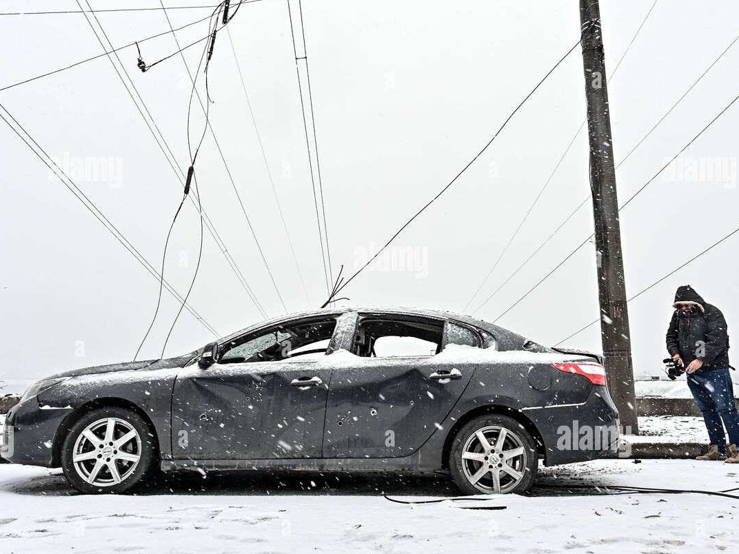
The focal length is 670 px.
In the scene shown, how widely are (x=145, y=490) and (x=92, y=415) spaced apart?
2.32 feet

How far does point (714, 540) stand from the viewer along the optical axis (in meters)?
3.46

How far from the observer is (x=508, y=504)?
4.39m

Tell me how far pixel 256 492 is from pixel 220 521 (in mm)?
1141

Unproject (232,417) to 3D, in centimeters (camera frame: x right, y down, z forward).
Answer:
(-102, 106, 500)

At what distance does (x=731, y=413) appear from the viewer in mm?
6303

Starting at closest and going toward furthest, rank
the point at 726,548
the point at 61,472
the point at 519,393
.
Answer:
the point at 726,548 < the point at 519,393 < the point at 61,472

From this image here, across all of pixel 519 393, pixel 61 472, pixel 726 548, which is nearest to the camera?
pixel 726 548

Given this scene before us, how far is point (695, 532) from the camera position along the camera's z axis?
3.63m

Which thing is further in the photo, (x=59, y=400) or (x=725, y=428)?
(x=725, y=428)

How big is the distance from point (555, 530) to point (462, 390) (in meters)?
1.39

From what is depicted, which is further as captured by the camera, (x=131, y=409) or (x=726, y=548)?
(x=131, y=409)

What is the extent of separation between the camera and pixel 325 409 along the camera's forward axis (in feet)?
16.2

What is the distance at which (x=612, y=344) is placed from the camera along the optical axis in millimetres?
8017

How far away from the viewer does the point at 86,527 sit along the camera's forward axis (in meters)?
3.79

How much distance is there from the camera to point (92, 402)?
16.7 feet

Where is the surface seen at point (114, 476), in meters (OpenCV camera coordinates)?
(-1.87, 1.47, 4.94)

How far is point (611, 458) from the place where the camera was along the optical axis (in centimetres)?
666

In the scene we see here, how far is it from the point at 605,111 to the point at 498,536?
21.3ft

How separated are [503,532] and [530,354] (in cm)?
174

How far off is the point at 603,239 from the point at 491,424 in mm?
4203

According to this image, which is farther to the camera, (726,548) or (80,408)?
(80,408)

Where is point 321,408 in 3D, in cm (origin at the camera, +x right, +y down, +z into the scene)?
(-35, 98, 495)
